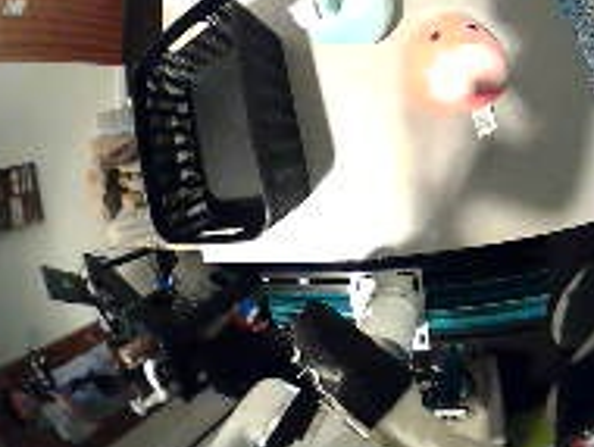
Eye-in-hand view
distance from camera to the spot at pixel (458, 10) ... 19.4 cm
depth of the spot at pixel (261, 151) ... 26.9 cm
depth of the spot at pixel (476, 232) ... 28.1 cm
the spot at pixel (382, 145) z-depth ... 31.3 cm
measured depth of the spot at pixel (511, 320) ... 31.4 cm
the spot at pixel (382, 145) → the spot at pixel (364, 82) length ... 9.8 cm
